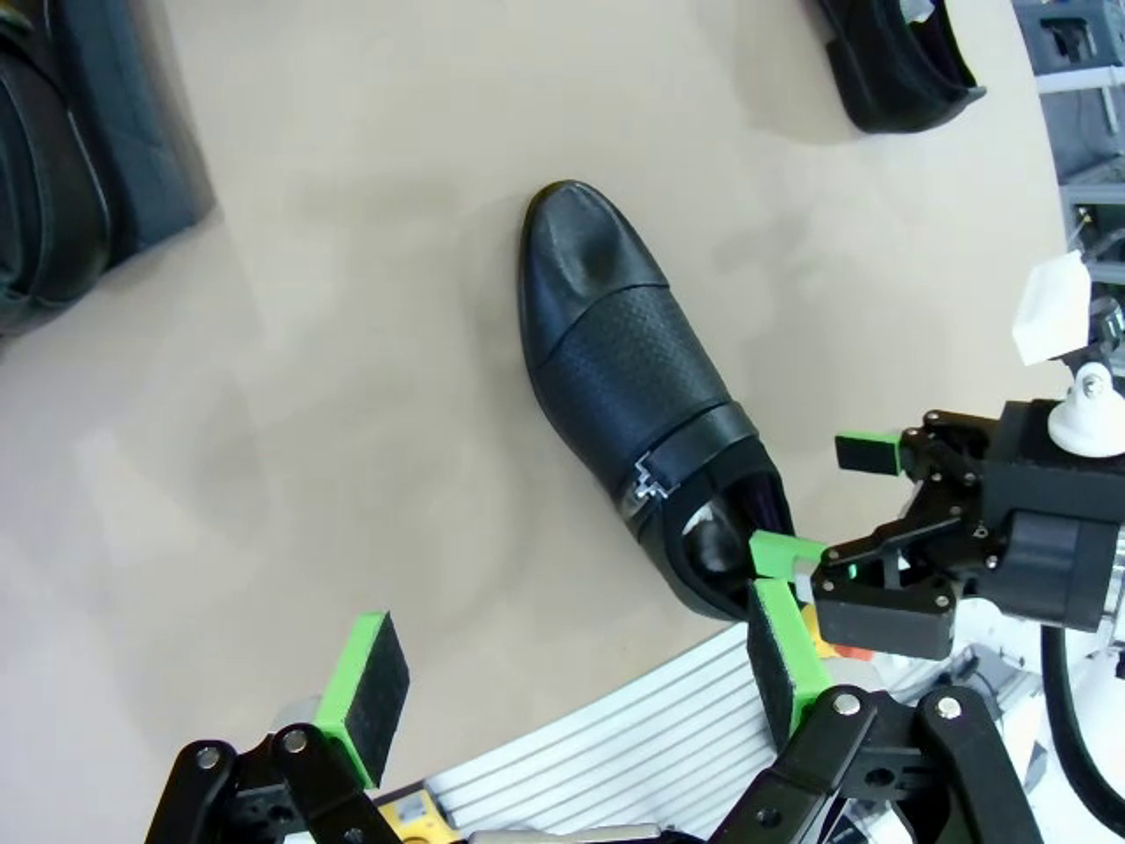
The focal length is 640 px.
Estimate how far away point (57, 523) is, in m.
0.287
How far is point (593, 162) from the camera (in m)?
0.345
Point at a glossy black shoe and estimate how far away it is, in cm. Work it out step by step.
Location: (626, 382)
Endpoints: (570, 446), (711, 362)
Span in the image = √((711 - 570)² + (446 - 362)²) = 164 px
Physical span ≈ 8.9 cm
Depth = focal length × physical span / span in the image = 640 × 8.9 / 164 = 34.7 cm
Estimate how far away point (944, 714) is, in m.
0.080
